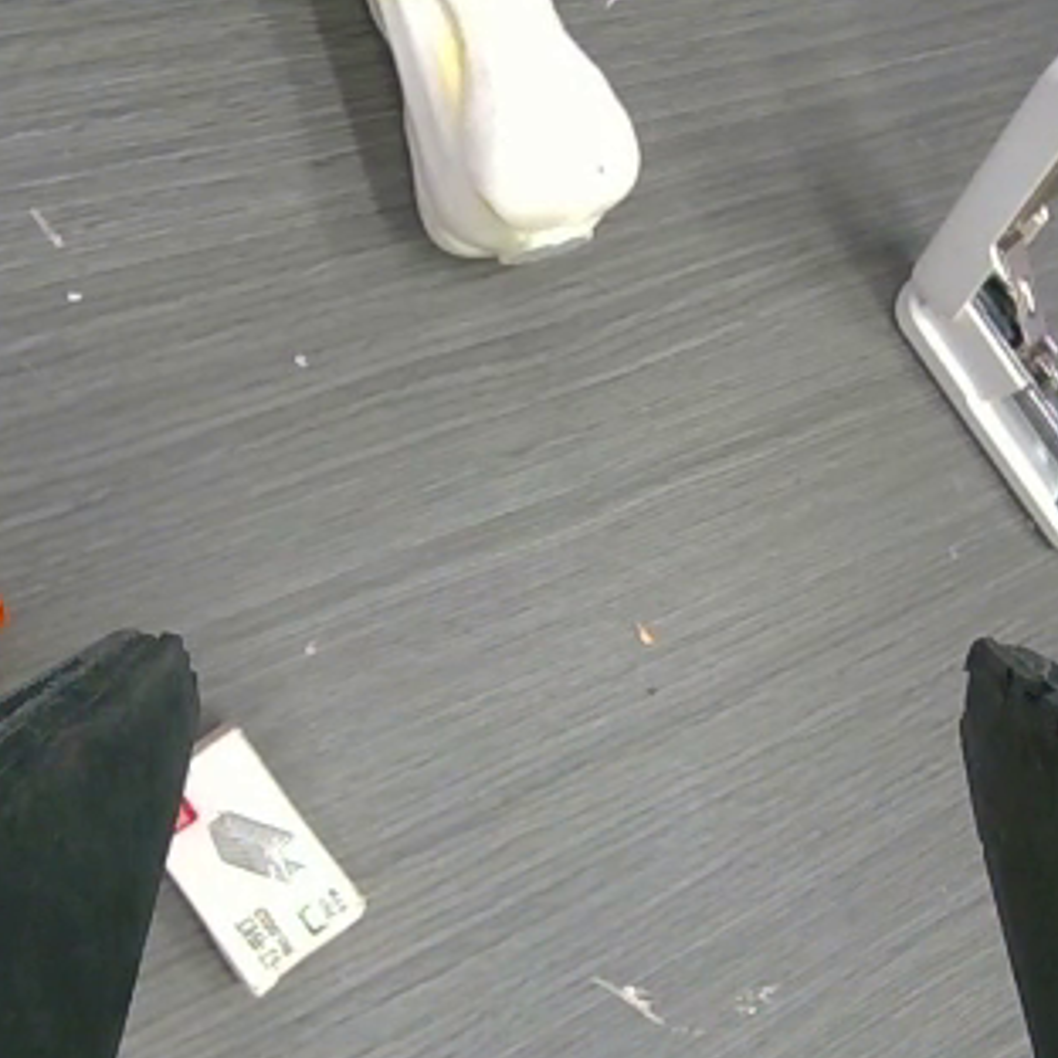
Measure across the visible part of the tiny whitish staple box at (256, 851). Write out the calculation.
True size ≈ 2.9 cm
Edges: (190, 901), (299, 820)
Size in pixels = sqrt((299 - 190)^2 + (901 - 820)^2) = 136 px
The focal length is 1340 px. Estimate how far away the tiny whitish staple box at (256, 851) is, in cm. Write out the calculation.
Distance = focal length * true size / size in pixels = 1340 * 2.9 / 136 = 28.6 cm
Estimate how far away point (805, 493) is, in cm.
40.1
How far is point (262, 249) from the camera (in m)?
0.342
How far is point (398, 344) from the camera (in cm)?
35.3
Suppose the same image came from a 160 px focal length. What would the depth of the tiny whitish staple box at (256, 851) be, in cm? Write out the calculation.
Distance = focal length * true size / size in pixels = 160 * 2.9 / 136 = 3.4 cm
